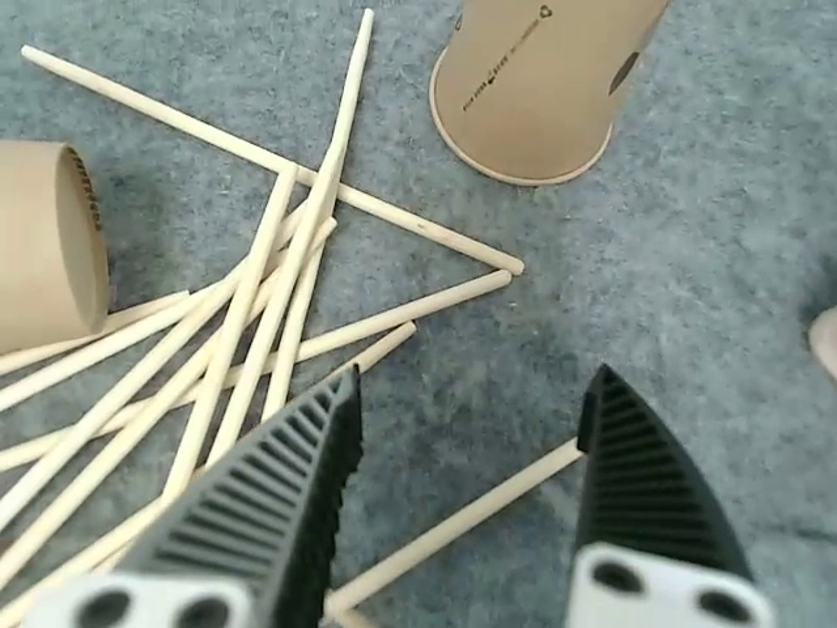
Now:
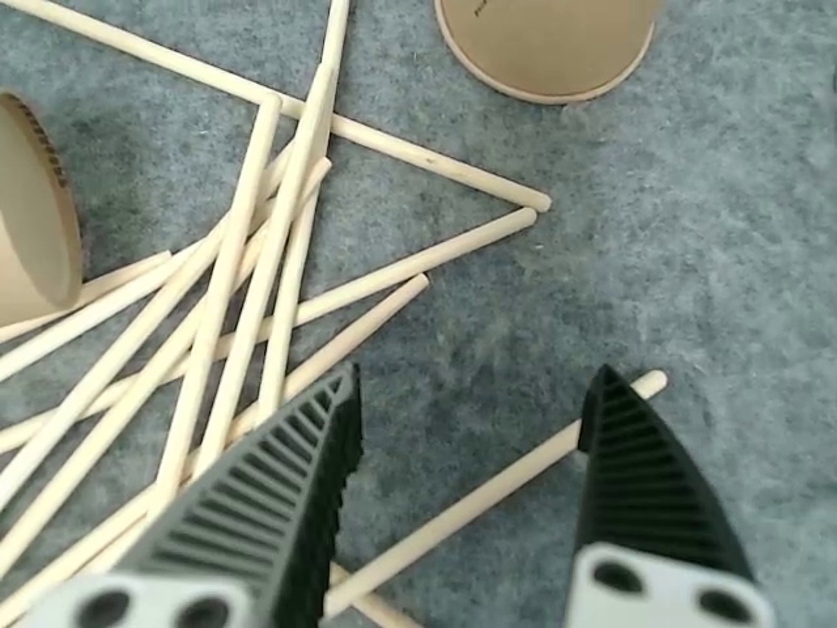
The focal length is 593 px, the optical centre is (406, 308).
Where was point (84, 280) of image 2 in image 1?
[109, 312]
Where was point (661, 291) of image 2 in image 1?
[618, 347]
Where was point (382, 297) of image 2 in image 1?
[374, 341]
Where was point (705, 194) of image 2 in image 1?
[656, 267]
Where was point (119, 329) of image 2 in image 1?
[137, 357]
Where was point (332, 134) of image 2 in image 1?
[338, 199]
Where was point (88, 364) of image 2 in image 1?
[105, 388]
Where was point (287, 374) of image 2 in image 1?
[286, 405]
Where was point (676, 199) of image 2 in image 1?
[631, 270]
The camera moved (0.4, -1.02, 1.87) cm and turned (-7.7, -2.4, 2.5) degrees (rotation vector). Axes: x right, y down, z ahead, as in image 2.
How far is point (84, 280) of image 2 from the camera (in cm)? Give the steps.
In image 1: (109, 312)
Lens distortion: small
Without the rotation = (109, 312) rotated by (7.7, 2.4, -2.5) degrees = (136, 245)
Parallax in x = 136 - 84 = 52 px
Pixels from centre = 136 - 406 = -270 px
Depth = (focal length * move right - pixels from centre * move ahead) / parallax = (593 * 0.4 - (-270) * 1.87) / 52 = (237.2 - (-504.9)) / 52 = 742.1 / 52 = 14.3 cm
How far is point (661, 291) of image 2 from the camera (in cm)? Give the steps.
In image 1: (618, 347)
Lens distortion: small
Without the rotation = (618, 347) rotated by (7.7, 2.4, -2.5) degrees = (647, 257)
Parallax in y = 257 - 291 = -34 px
Pixels from centre = 257 - 308 = -51 px
Depth = (focal length * move down - pixels from centre * move ahead) / parallax = (593 * (-1.02) - (-51) * 1.87) / (-34) = (-604.86 - (-95.37)) / (-34) = -509.49 / (-34) = 15.0 cm
